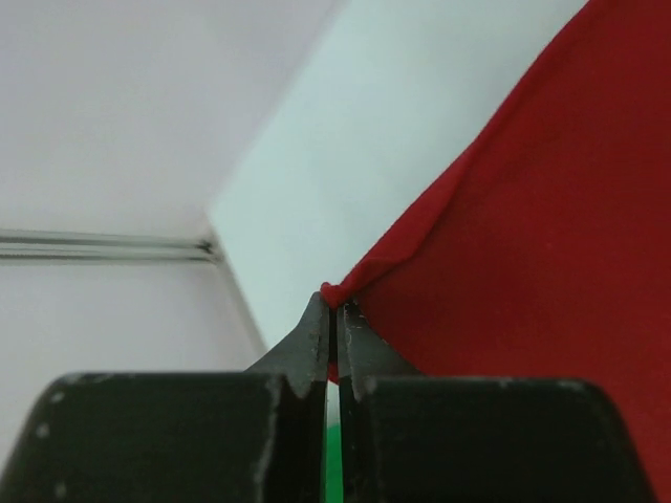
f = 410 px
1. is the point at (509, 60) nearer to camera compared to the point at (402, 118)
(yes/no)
yes
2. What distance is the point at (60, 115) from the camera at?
around 40.8 centimeters
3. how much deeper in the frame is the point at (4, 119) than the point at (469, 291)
around 22.1 centimeters
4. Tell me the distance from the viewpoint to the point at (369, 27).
around 43.3 centimeters
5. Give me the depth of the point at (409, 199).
around 39.4 centimeters
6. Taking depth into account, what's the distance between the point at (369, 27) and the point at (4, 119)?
around 37.1 centimeters
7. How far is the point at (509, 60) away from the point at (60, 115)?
around 42.8 centimeters
